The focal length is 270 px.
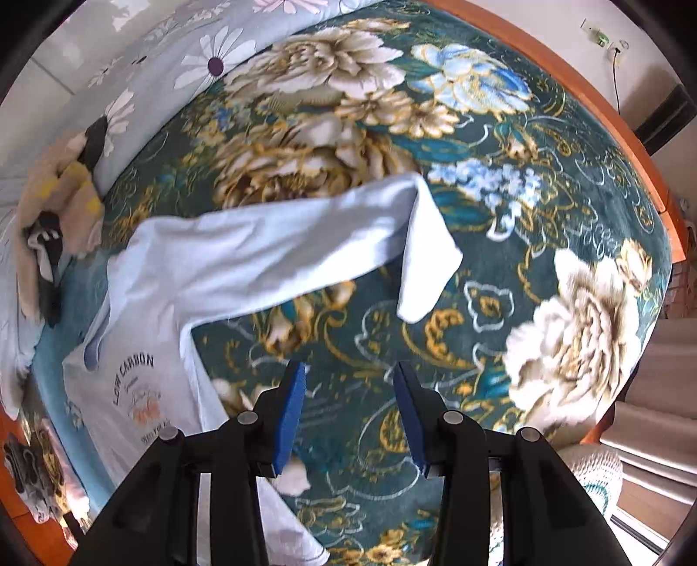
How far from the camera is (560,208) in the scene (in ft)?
0.79

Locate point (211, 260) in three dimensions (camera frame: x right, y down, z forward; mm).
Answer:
(-151, -38, 264)

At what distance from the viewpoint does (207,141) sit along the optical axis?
11.31 inches

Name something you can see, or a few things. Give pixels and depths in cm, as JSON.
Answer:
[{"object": "teal floral plush blanket", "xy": [544, 218], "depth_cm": 24.5}]

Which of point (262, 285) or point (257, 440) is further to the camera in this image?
point (262, 285)

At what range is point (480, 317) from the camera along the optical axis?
0.24 m

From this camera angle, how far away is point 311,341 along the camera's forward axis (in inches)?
9.98

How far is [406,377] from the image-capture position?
9.8 cm

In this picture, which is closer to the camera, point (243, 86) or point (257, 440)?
point (257, 440)

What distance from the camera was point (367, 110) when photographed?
0.931 feet

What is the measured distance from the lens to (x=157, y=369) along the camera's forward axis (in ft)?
0.84

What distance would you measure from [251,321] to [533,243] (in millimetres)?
319

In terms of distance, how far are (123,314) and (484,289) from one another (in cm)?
44.1

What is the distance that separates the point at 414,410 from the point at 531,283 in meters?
0.24

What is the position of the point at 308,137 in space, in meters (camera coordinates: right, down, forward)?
(-0.049, -0.190, 0.280)

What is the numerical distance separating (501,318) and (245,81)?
486 millimetres

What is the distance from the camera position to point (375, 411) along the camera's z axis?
0.24m
